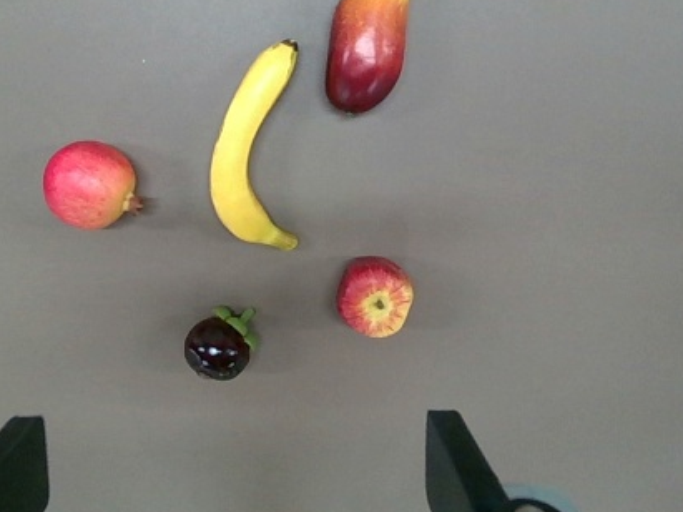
Input: How far forward must the end effector still travel before its fingertips draw level with the streaked red apple? A rough figure will do.
Output: roughly 39 centimetres
Input: Gripper needs to face the pinker round fruit. What's the shift across and up/down? A rough figure will do.
Output: 15 centimetres to the left and 3 centimetres up
Input: In the wrist cam, what up/down offset separates the end effector's pointing axis from the yellow banana? A rough figure will do.
Output: 6 centimetres up
Input: What offset, measured in the gripper's frame, separates the fingertips from the oblong red-yellow mango? A rough figure will do.
Output: 8 centimetres to the right, 15 centimetres up and 38 centimetres forward
Input: In a straight line, how far is the dark mangosteen from the fingertips? A rough figure will do.
Output: roughly 42 centimetres
Input: Does the end effector need a leftward or rightward shift to align with the streaked red apple?
Output: right
